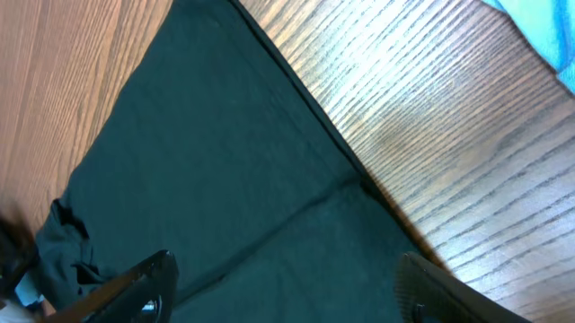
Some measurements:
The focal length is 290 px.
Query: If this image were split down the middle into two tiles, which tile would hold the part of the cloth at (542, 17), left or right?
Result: Right.
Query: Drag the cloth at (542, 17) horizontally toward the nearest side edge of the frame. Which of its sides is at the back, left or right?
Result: Left.
